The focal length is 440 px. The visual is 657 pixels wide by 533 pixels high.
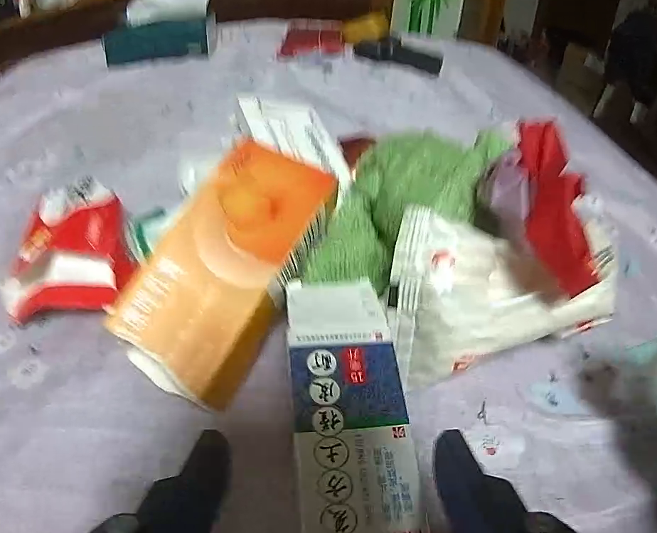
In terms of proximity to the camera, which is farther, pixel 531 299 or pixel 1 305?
pixel 1 305

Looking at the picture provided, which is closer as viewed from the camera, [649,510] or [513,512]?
[513,512]

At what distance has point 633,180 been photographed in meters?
0.342

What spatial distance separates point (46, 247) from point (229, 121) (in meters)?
0.209

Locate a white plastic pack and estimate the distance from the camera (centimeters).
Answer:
(485, 294), 15.9 centimeters

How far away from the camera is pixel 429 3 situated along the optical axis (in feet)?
3.110

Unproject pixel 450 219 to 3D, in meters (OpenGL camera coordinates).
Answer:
(0.047, 0.019, -0.165)

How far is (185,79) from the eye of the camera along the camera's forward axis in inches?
17.90

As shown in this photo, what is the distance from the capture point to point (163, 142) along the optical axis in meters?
0.332

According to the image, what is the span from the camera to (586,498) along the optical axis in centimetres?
13.4

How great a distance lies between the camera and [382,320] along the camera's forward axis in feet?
0.486

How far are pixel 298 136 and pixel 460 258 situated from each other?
0.380 ft

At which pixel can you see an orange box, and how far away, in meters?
(221,273), 0.158 meters

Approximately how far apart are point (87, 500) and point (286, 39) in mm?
602

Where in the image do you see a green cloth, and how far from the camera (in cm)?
(406, 194), 18.1 cm

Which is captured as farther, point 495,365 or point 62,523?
point 495,365

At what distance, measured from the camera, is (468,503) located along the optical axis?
3.10 inches

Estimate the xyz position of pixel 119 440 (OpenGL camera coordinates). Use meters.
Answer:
(-0.083, -0.066, -0.147)

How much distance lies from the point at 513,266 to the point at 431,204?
0.138ft

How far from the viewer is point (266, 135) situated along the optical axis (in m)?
0.217
